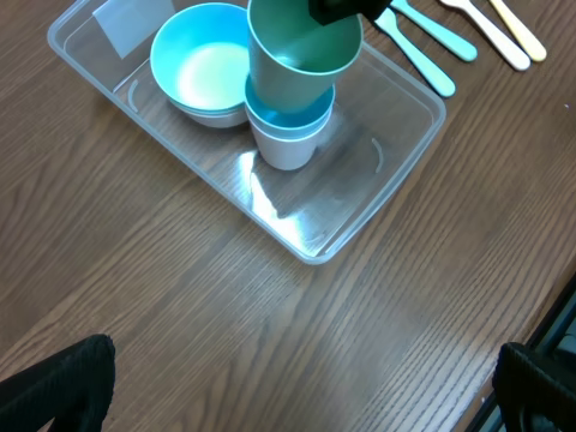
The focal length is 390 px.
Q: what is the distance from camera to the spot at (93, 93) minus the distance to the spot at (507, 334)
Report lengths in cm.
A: 6.4
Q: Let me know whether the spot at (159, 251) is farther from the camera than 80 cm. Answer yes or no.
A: no
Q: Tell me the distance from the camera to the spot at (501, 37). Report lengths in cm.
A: 44.8
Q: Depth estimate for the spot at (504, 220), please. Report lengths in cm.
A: 40.3
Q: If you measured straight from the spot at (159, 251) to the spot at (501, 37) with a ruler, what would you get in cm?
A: 45.8
